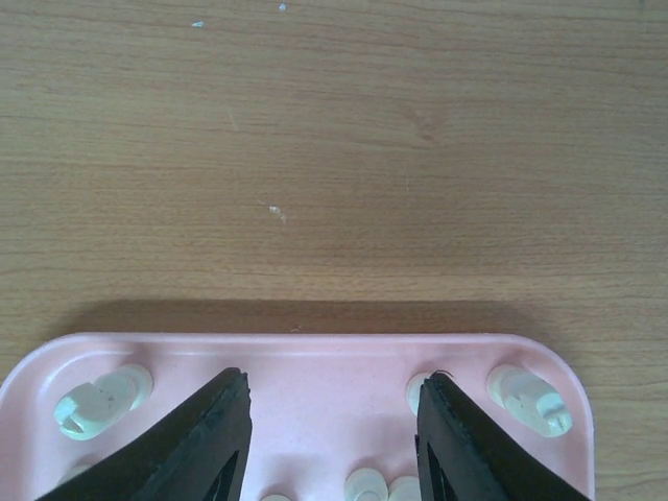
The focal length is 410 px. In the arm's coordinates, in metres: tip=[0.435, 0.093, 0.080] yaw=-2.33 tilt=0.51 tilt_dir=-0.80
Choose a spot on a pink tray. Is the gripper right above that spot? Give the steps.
Pink tray: pixel (330, 412)
Where the gripper would land: (336, 348)
Error right in the image ≈ -0.002 m
Error up in the image ≈ -0.027 m
Image right, in the arm's axes = (cos(yaw), sin(yaw)) = (cos(-2.33), sin(-2.33)) = (-0.688, -0.725)
Image up, in the arm's axes = (-sin(yaw), cos(yaw)) = (0.725, -0.688)
Move = error right * image right + error up * image up = -0.002 * (-0.688, -0.725) + (-0.027) * (0.725, -0.688) = (-0.018, 0.020) m
New position = tip + move = (0.435, 0.093) + (-0.018, 0.020) = (0.417, 0.113) m
Length of the move = sqrt((-0.018)^2 + 0.020^2) = 0.027 m
Lined up (within 0.02 m)? 0.027 >= 0.02, so no
